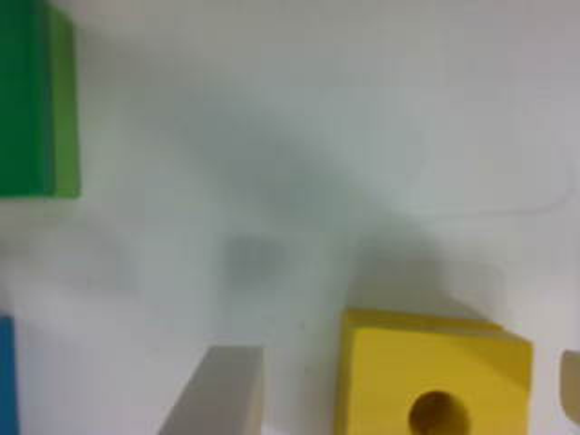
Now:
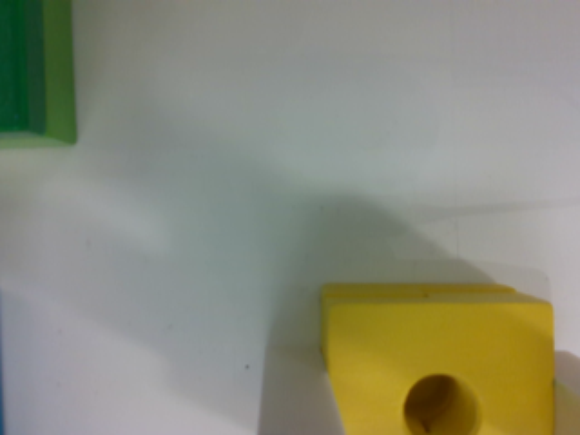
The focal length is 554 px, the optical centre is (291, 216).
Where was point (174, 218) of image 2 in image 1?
[161, 258]
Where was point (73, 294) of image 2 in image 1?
[76, 322]
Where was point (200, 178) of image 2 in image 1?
[182, 225]
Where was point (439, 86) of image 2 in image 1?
[381, 149]
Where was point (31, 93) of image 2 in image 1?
[44, 164]
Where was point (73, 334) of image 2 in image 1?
[76, 355]
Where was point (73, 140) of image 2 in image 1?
[77, 194]
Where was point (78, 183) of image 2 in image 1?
[81, 230]
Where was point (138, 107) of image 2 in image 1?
[131, 167]
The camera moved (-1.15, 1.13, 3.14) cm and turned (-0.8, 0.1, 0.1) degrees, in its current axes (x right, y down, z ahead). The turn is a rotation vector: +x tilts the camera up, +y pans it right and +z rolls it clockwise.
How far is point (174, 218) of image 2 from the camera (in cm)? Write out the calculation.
Same point in image 1: (161, 258)
Lens distortion: small
With the camera's turn undone = (161, 258) rotated by (0.8, -0.1, -0.1) degrees = (160, 250)
Disparity in y = 250 − 218 = 32 px
Pixels from centre = 250 − 216 = 34 px
Depth = (focal length × move down − pixels from centre × move ahead) / disparity = (554 × 1.13 − 34 × 3.14) / 32 = (626.02 − 106.76) / 32 = 519.26 / 32 = 16.2 cm
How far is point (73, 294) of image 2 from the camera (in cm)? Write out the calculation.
Same point in image 1: (76, 322)
Lens distortion: small
With the camera's turn undone = (76, 322) rotated by (0.8, -0.1, -0.1) degrees = (76, 314)
Disparity in y = 314 − 294 = 20 px
Pixels from centre = 314 − 216 = 98 px
Depth = (focal length × move down − pixels from centre × move ahead) / disparity = (554 × 1.13 − 98 × 3.14) / 20 = (626.02 − 307.72) / 20 = 318.3 / 20 = 15.9 cm
